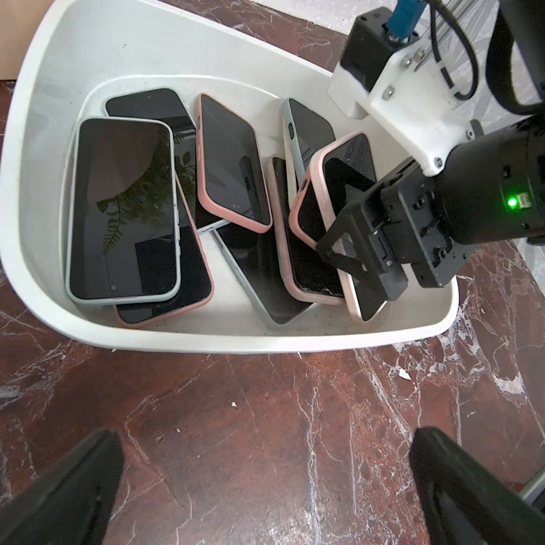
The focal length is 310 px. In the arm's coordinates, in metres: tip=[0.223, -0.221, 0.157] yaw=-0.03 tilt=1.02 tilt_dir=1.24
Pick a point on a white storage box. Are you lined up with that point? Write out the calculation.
White storage box: at (108, 48)
Going straight down, the gripper lands at: (175, 442)
Offset right in the image ≈ -0.106 m
Offset up in the image ≈ 0.292 m
Image right, in the arm's axes = (cos(yaw), sin(yaw)) = (cos(-0.03), sin(-0.03)) = (1.000, -0.030)
Image up, in the arm's axes = (-sin(yaw), cos(yaw)) = (0.030, 1.000)
Move = offset right × image right + offset up × image up = -0.106 × (1.000, -0.030) + 0.292 × (0.030, 1.000) = (-0.097, 0.295) m
Target = tip + move = (0.223, -0.221) + (-0.097, 0.295) = (0.126, 0.074) m
Distance to move = √((-0.097)² + 0.295²) = 0.311 m
Lined up (within 0.02 m)? 0.311 ≥ 0.02, so no
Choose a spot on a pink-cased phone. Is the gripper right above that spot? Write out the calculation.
Pink-cased phone: at (208, 203)
Going straight down, the gripper lands at: (175, 442)
Offset right in the image ≈ -0.004 m
Offset up in the image ≈ 0.159 m
Image right, in the arm's axes = (cos(yaw), sin(yaw)) = (cos(-0.03), sin(-0.03)) = (1.000, -0.030)
Image up, in the arm's axes = (-sin(yaw), cos(yaw)) = (0.030, 1.000)
Move = offset right × image right + offset up × image up = -0.004 × (1.000, -0.030) + 0.159 × (0.030, 1.000) = (0.001, 0.159) m
Target = tip + move = (0.223, -0.221) + (0.001, 0.159) = (0.224, -0.062) m
Distance to move = √(0.001² + 0.159²) = 0.159 m
Lined up (within 0.02 m)? 0.159 ≥ 0.02, so no
